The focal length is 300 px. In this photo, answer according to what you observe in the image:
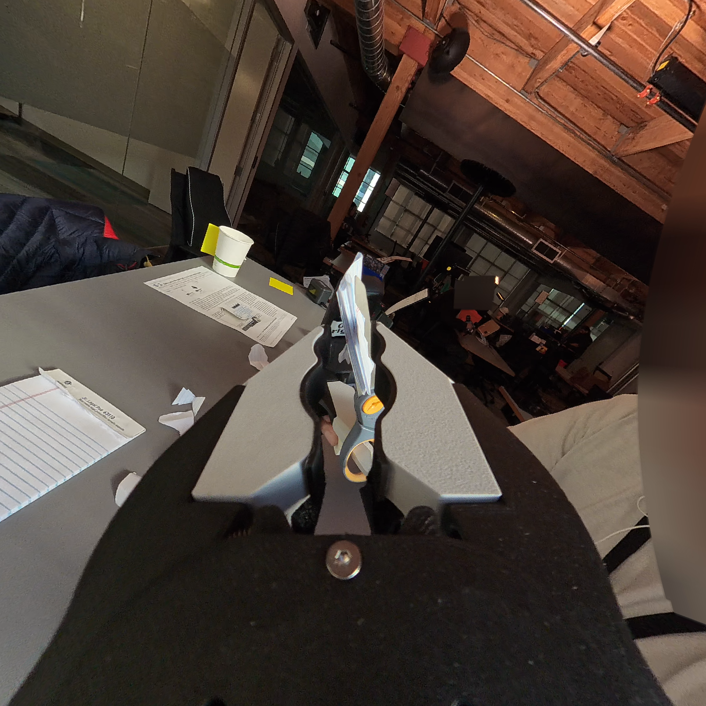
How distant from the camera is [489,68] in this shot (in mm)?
3237

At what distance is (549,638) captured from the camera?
42mm

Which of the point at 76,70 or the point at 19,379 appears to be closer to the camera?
the point at 19,379

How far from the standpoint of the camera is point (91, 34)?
1.633 m

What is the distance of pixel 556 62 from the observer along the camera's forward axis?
2.629 metres

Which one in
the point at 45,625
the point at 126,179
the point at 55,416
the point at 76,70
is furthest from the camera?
the point at 126,179

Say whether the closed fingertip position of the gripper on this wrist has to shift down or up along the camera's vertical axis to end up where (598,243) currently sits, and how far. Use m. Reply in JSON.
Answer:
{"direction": "up", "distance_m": 1.403}

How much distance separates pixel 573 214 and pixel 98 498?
195.30 inches

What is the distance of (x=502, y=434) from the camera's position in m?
0.078

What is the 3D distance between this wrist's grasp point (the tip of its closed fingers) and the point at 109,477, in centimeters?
30.5

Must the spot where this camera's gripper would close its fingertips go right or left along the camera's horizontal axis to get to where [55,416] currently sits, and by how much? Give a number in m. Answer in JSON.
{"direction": "left", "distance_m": 0.306}

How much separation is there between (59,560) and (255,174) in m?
4.874

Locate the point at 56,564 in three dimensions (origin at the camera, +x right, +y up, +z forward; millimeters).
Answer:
(-225, -161, 225)

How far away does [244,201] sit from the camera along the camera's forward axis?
13.473 ft

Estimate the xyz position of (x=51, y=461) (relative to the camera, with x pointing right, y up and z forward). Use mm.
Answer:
(-278, -100, 273)

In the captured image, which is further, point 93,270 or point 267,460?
point 93,270

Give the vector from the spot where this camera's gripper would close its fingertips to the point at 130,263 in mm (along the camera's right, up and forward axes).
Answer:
(-594, 225, 639)

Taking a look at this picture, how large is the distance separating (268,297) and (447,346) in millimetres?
2995

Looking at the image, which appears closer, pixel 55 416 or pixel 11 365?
pixel 55 416

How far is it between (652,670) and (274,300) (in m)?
0.862

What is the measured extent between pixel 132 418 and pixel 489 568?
41.3 cm

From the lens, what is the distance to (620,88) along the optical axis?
9.522 feet

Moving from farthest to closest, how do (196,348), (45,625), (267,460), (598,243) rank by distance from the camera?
(598,243) > (196,348) > (45,625) > (267,460)

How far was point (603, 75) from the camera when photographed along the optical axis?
2885 millimetres

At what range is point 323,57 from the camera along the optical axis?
4.131m

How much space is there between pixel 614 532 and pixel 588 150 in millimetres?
4719

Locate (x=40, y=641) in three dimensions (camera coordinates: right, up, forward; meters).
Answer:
(-0.205, -0.189, 0.194)
